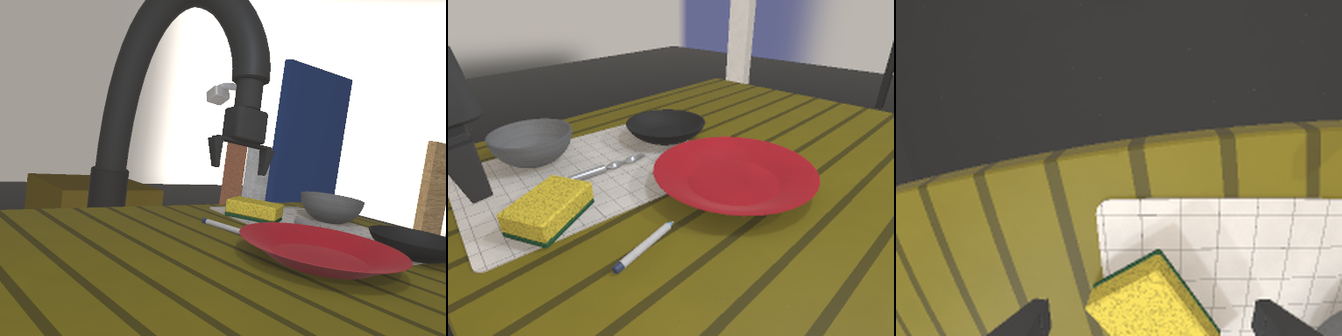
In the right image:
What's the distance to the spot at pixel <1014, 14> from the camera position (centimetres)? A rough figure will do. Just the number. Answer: 88
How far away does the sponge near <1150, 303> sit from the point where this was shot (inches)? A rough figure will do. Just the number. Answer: 8
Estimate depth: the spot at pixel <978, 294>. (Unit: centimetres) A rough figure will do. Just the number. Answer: 27
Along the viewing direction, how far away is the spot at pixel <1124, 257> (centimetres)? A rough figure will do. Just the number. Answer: 24
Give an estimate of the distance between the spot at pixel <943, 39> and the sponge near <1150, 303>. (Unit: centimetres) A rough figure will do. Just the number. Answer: 101
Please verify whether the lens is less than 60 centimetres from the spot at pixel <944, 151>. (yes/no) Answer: no
